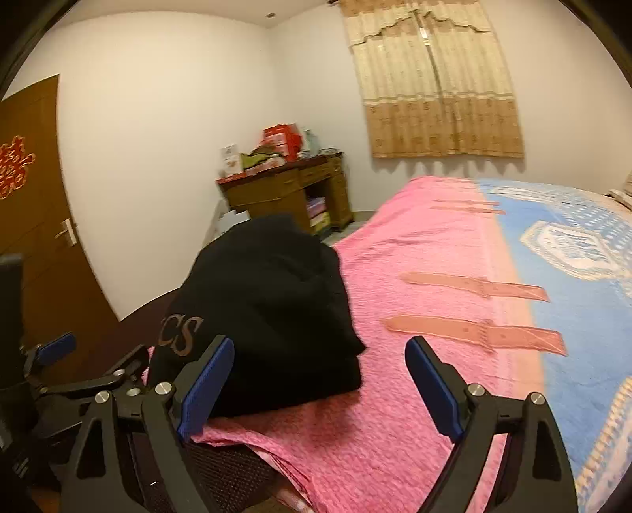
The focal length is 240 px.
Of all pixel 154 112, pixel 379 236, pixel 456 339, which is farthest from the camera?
pixel 154 112

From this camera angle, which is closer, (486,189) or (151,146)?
(486,189)

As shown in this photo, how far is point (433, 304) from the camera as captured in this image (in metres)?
0.277

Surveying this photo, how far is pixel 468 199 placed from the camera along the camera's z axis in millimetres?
703

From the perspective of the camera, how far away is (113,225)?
3.558 ft

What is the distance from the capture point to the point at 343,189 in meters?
2.266

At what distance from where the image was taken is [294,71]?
191.2 cm

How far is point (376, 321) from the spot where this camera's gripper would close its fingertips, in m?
0.164

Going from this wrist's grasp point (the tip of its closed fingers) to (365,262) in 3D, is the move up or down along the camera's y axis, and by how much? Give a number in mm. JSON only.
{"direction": "up", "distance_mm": 47}

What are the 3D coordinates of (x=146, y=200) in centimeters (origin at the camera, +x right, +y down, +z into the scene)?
(-111.4, -44.4, 126.0)

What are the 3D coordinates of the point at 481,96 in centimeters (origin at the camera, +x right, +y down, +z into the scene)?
(133.4, -139.2, 121.8)

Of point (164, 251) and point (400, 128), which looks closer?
point (164, 251)

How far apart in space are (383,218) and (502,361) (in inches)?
19.85

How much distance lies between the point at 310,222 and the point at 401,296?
5.580 ft

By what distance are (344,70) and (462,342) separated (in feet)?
8.129

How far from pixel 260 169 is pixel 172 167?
645 mm

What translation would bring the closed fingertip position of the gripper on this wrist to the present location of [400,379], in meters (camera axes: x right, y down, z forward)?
(0.077, 0.067, 0.070)

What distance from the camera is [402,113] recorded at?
1680 mm

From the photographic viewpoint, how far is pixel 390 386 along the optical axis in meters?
0.194

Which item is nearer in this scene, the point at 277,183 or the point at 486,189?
the point at 486,189

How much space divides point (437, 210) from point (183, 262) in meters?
1.618

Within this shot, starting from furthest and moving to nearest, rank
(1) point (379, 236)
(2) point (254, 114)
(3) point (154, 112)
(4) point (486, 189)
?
(2) point (254, 114)
(3) point (154, 112)
(4) point (486, 189)
(1) point (379, 236)

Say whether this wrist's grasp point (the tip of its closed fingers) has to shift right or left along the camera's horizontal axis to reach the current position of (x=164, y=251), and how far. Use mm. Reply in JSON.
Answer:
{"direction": "left", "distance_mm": 1044}

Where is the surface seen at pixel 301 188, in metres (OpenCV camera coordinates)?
(-0.112, -0.614, 1.784)

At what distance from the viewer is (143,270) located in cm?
130.6

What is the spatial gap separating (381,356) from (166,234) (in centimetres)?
165.3

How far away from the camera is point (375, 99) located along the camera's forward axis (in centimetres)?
173.5
